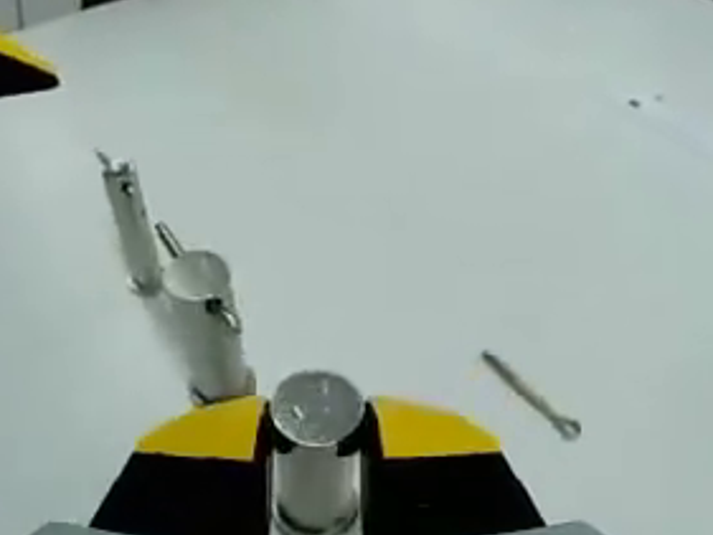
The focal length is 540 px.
What's the distance from my viewpoint to the point at column 610, row 254? Round it. Spell it out. Twenty-six centimetres
how far the point at column 610, row 254 from the loose cotter pin at pixel column 529, row 396
Round it. Spell it out. Ten centimetres
ok so the loose cotter pin at pixel column 529, row 396 and the point at column 74, row 87, which one is further away from the camera in this shot The point at column 74, row 87
